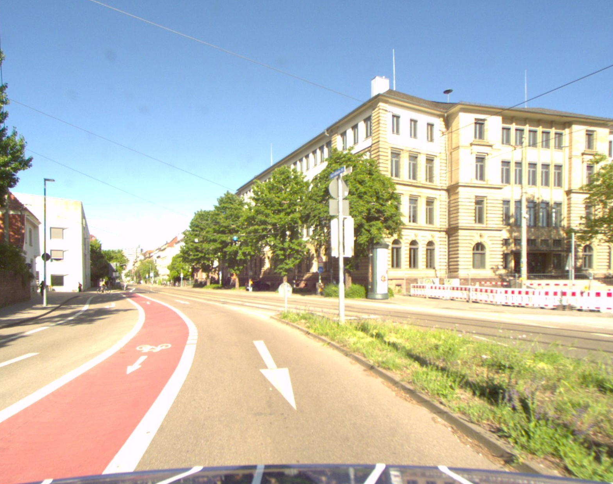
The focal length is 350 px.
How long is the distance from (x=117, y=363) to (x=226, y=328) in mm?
5334

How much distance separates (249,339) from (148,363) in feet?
10.7

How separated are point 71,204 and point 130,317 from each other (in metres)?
43.1

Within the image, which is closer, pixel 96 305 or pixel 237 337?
pixel 237 337

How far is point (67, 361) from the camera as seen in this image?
7016mm

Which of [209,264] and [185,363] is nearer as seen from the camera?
[185,363]

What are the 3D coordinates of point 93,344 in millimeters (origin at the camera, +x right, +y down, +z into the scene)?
(-5963, 2833, 9073)

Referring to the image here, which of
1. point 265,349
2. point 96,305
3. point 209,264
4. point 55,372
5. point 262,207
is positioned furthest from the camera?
point 209,264

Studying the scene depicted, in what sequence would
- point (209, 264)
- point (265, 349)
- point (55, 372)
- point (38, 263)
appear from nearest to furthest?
point (55, 372) → point (265, 349) → point (38, 263) → point (209, 264)

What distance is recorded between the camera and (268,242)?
132 feet

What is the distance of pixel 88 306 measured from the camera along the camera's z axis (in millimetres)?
22751

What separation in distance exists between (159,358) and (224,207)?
49.7 metres

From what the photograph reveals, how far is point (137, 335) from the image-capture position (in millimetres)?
10729

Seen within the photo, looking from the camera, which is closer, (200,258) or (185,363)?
(185,363)

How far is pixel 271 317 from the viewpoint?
14659 millimetres

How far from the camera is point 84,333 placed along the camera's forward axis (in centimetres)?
1125

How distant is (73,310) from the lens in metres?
20.5

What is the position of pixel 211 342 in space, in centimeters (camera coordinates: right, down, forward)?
(-257, 272, 920)

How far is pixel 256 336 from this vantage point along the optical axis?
1023cm

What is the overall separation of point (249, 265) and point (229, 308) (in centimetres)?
4620

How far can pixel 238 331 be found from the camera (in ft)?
37.1

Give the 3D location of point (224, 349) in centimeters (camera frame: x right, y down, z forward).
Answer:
(-199, 261, 830)

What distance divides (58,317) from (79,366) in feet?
43.4
